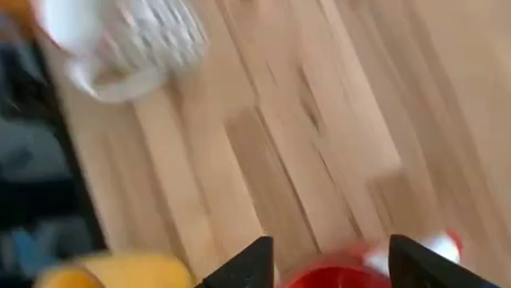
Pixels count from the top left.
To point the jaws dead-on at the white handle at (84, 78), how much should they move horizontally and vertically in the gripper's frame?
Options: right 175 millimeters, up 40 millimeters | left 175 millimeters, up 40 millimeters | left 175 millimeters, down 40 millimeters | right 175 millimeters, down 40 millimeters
left 175 millimeters, up 40 millimeters
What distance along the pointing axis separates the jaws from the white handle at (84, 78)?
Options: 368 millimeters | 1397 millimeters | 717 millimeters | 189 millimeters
189 millimeters
